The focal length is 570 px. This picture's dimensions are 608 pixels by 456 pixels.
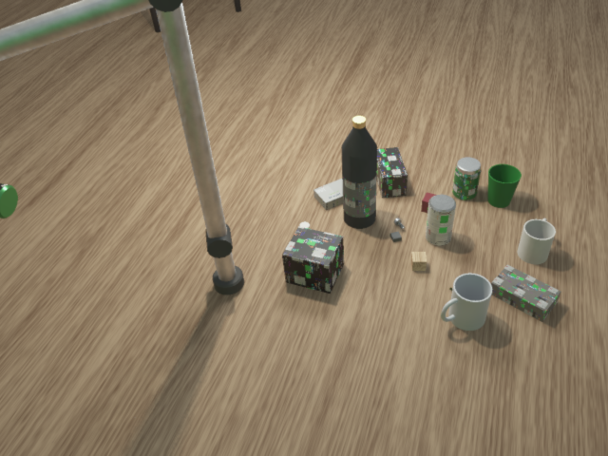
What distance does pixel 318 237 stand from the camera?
4.501ft

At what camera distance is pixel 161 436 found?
113.2 centimetres

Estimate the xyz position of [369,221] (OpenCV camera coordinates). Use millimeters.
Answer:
(172, -16, 1515)

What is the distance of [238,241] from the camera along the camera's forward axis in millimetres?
1521

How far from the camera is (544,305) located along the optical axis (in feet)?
4.09

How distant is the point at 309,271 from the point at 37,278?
701 mm

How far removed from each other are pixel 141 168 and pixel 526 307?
1.19 metres

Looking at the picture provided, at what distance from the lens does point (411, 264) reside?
1.41m

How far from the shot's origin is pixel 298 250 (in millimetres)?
1344

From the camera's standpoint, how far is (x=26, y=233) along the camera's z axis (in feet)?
5.27

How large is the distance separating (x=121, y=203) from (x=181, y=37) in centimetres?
81.4

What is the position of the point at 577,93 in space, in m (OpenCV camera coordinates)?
(0.934, -0.460, 1.941)

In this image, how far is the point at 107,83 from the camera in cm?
221.6

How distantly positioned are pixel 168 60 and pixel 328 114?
3.303ft

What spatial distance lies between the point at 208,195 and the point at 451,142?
909mm

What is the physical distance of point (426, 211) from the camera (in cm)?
154.9

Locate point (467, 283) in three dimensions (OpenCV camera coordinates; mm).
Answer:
(365, 124, 1271)

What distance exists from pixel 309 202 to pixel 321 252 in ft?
1.02

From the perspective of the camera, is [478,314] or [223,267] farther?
[223,267]
